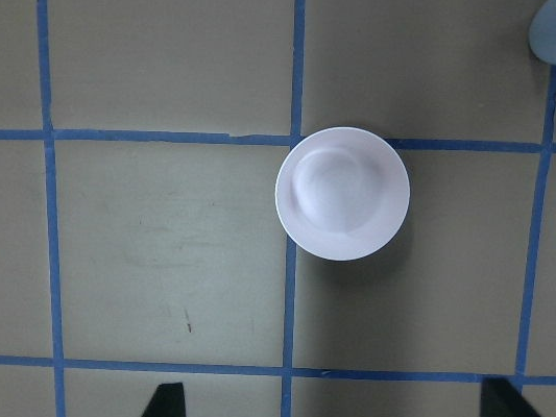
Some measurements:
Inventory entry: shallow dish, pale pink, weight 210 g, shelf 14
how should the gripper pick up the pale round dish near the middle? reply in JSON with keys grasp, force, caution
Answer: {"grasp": "pinch the rim from above, one finger inside and one outside", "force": "light", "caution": "keep it level and don't knock the edge, it could tip or chip"}
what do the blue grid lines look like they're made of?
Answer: Adhesive tape
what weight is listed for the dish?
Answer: 210 g
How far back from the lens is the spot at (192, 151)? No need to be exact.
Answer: Approximately 19 inches.
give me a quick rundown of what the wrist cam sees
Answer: A plain grey-brown surface is marked out with a grid of blue lines, and a pale, empty round dish sits over one of them near the middle. Part of a bluish rounded object shows at the top right corner. Two dark gripper tips poke in at the bottom edge.
